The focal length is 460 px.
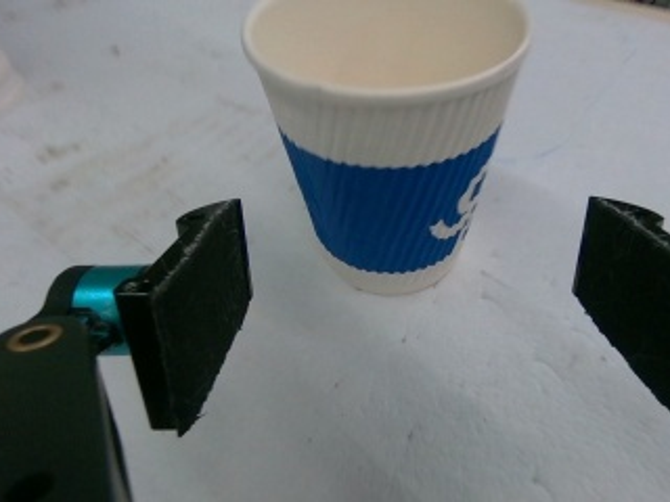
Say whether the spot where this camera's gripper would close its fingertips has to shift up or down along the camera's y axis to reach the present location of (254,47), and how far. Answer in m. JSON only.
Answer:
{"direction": "up", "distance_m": 0.061}

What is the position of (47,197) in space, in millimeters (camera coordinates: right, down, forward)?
(-138, -26, 232)

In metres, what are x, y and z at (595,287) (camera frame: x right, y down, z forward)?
(0.058, 0.008, 0.096)

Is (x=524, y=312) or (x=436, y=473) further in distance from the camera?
(x=524, y=312)

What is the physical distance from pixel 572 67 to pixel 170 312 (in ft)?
0.926

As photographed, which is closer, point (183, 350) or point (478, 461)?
point (183, 350)

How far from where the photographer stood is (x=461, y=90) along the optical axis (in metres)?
0.104

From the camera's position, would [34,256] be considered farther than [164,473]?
Yes

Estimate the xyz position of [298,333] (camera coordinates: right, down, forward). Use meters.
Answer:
(-0.013, 0.030, 0.166)

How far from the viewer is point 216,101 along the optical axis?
0.902 feet

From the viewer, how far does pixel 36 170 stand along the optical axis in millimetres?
247

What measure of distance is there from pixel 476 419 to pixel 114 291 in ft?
0.366

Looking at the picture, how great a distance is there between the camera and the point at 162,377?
0.251 feet

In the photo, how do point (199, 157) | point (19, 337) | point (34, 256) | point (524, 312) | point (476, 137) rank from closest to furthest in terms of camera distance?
1. point (19, 337)
2. point (476, 137)
3. point (524, 312)
4. point (34, 256)
5. point (199, 157)

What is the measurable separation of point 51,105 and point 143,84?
0.177 ft

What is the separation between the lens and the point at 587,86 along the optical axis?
25.0 centimetres

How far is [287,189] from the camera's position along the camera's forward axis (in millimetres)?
218

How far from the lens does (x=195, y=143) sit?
250 mm

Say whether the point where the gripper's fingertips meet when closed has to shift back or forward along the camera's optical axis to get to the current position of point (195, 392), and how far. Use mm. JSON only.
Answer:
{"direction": "back", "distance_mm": 27}

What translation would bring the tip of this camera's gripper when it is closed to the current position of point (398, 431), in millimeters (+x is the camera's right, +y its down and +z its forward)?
(1, 50, 28)

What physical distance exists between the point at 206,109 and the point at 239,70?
0.046m

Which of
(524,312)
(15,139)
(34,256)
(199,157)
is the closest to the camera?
(524,312)

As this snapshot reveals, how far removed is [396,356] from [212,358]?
0.081 meters

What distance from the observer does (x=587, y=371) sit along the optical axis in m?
0.143

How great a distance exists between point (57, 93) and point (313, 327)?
0.246 m

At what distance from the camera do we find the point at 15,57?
1.110ft

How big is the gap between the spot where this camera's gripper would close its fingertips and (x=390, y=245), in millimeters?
36
